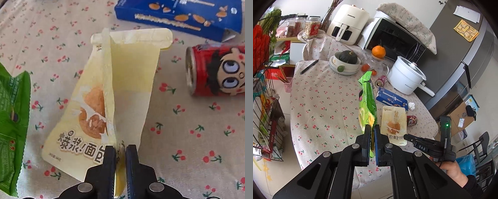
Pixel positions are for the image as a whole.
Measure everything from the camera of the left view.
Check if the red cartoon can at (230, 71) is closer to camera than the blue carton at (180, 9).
yes
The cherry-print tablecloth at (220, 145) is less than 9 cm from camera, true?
no
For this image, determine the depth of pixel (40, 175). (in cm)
15.9 cm
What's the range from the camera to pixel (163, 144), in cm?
16.0 cm
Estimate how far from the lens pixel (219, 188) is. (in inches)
5.1 in
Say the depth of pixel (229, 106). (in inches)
6.5 in
